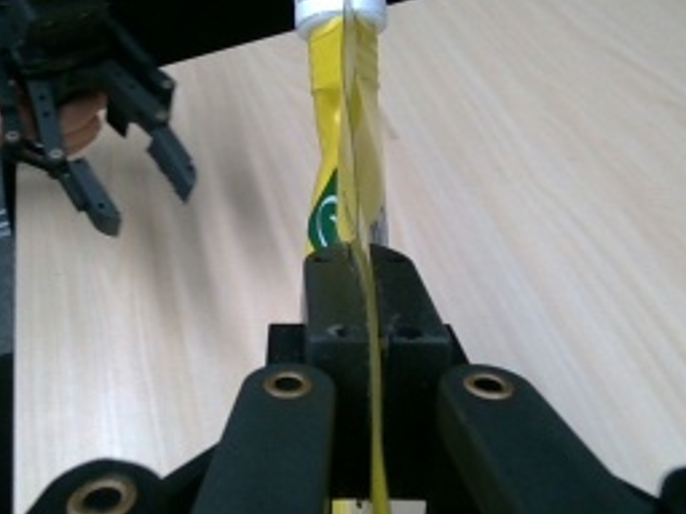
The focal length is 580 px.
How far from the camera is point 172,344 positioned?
0.352 m

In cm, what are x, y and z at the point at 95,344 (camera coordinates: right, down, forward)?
(-15.5, 5.5, 35.4)

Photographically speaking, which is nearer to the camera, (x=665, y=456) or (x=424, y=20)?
(x=665, y=456)

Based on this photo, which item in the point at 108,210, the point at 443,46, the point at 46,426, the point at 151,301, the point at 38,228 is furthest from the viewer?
the point at 443,46

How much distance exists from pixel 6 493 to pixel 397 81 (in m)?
0.425

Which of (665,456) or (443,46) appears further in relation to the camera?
(443,46)

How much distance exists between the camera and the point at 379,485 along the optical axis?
0.257 feet

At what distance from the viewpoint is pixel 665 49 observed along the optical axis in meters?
0.482

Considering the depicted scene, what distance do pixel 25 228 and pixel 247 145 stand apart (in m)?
0.176

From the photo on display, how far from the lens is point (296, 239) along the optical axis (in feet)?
1.291

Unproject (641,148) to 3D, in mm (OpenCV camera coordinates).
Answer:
(208, -76, 423)

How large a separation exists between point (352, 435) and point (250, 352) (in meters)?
0.274

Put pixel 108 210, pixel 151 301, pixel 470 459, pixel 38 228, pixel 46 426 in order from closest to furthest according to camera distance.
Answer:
1. pixel 470 459
2. pixel 108 210
3. pixel 46 426
4. pixel 151 301
5. pixel 38 228

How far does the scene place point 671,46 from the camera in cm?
48.3

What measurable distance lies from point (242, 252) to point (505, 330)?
173 millimetres

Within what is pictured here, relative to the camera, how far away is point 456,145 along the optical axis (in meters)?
0.435

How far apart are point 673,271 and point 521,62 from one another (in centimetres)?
21.1

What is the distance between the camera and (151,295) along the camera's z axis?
1.222 feet

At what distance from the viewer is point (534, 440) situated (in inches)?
2.48

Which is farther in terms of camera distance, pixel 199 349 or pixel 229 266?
pixel 229 266

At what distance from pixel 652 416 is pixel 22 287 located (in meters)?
0.387

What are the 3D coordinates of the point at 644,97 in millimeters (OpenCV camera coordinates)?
(224, -120, 452)

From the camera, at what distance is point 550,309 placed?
0.354 m
